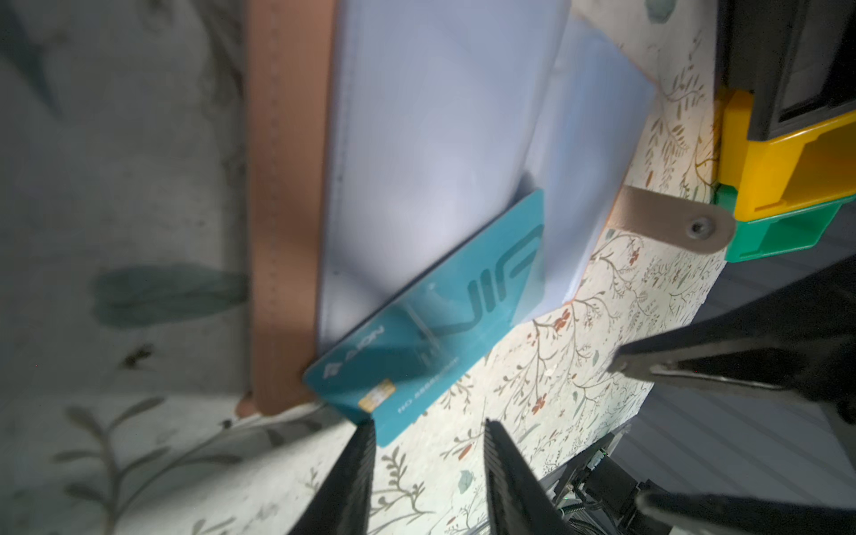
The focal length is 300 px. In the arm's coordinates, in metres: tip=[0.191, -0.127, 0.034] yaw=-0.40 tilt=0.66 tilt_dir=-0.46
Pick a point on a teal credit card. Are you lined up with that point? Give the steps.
Teal credit card: at (399, 361)
Spot straight below the gripper: (413, 418)
Offset right in the picture: about -0.004 m
Offset up in the picture: about 0.027 m
Picture right, in the arm's axes = (cos(yaw), sin(yaw)) = (cos(-0.40), sin(-0.40)) = (0.921, -0.389)
Picture up, in the arm's axes = (-sin(yaw), cos(yaw)) = (0.389, 0.921)
Move = offset right * picture right + offset up * picture up = -0.004 * (0.921, -0.389) + 0.027 * (0.389, 0.921) = (0.007, 0.026) m
Target = tip + move = (0.191, -0.127) + (0.007, 0.026) = (0.198, -0.101) m
Distance to move = sqrt(0.007^2 + 0.026^2) = 0.027 m
Lined up (within 0.02 m)? 0.027 >= 0.02, so no
